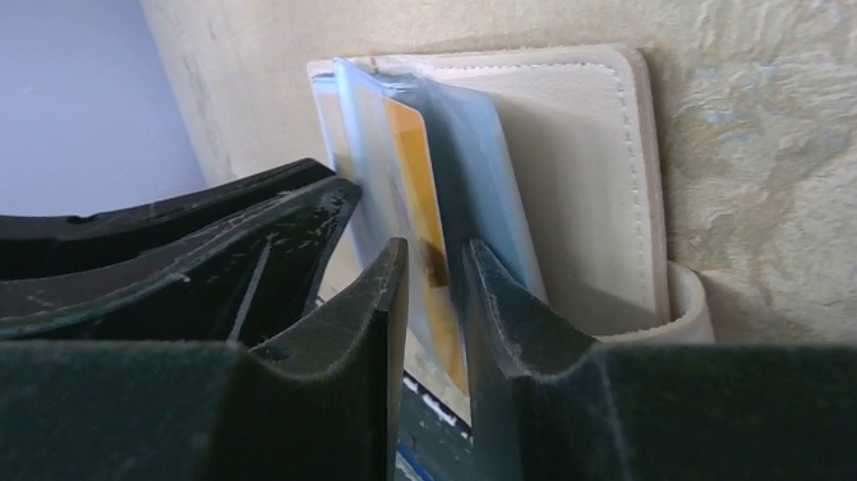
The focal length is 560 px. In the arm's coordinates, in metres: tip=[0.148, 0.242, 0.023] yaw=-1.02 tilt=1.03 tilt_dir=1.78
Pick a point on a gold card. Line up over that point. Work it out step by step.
Gold card: at (411, 157)
Where the gripper would land: (434, 248)
Gap right in the image ≈ -0.010 m
Gap up in the image ≈ 0.025 m
Image right, in the arm's axes = (cos(yaw), sin(yaw)) = (cos(-1.02), sin(-1.02)) = (0.523, -0.852)
Image up, in the arm's axes = (-sin(yaw), cos(yaw)) = (0.852, 0.523)
Move = gap right × image right + gap up × image up = -0.010 × (0.523, -0.852) + 0.025 × (0.852, 0.523) = (0.016, 0.022) m
Goal = tip + move = (0.148, 0.242) + (0.016, 0.022) = (0.164, 0.264) m
Distance to move = √(0.016² + 0.022²) = 0.027 m
Lined up before the move (within 0.02 m)? 0.027 ≥ 0.02, so no
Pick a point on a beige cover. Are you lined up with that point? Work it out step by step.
Beige cover: at (579, 157)
Where the gripper would land: (434, 248)
Gap right in the image ≈ 0.032 m
Gap up in the image ≈ 0.041 m
Image right, in the arm's axes = (cos(yaw), sin(yaw)) = (cos(-1.02), sin(-1.02)) = (0.523, -0.852)
Image up, in the arm's axes = (-sin(yaw), cos(yaw)) = (0.852, 0.523)
Move = gap right × image right + gap up × image up = 0.032 × (0.523, -0.852) + 0.041 × (0.852, 0.523) = (0.052, -0.006) m
Goal = tip + move = (0.148, 0.242) + (0.052, -0.006) = (0.200, 0.236) m
Distance to move = √(0.052² + (-0.006)²) = 0.052 m
Lined up (within 0.02 m)? 0.052 ≥ 0.02, so no
